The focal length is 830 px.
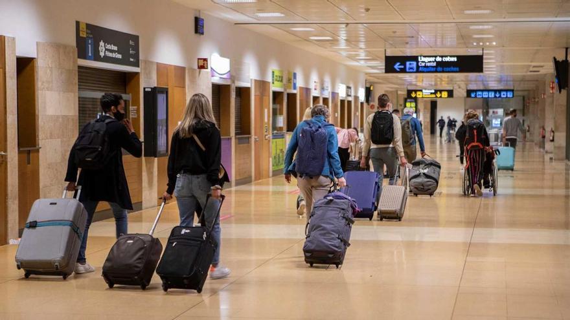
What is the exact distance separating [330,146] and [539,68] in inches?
1049

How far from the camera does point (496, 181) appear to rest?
14891mm

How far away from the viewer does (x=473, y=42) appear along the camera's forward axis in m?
21.1

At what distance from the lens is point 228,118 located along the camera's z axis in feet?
57.7

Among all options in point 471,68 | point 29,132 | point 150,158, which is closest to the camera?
point 29,132

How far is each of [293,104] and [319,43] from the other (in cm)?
212

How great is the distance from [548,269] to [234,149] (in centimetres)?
1110

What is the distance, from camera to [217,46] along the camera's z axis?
16.8 metres

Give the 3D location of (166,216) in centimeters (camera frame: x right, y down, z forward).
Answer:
(-168, 81, 1177)

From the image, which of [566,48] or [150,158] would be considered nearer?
[150,158]

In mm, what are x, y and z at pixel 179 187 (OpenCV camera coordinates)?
(-877, 231, 6855)

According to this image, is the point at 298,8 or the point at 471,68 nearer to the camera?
the point at 298,8

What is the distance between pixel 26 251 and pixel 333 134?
10.2 ft

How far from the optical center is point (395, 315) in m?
5.67

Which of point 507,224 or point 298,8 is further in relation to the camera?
point 298,8

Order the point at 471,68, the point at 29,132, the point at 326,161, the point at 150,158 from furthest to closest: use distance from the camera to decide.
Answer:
the point at 471,68
the point at 150,158
the point at 29,132
the point at 326,161

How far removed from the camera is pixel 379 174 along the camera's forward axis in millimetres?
11305

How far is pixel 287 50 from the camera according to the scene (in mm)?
22703

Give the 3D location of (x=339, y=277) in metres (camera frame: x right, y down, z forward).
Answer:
(0.47, 1.01, 7.06)

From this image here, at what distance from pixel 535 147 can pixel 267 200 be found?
95.9 feet

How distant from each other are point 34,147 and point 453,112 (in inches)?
2476

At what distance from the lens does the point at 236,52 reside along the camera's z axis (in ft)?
59.1

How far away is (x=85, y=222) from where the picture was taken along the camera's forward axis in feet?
23.6
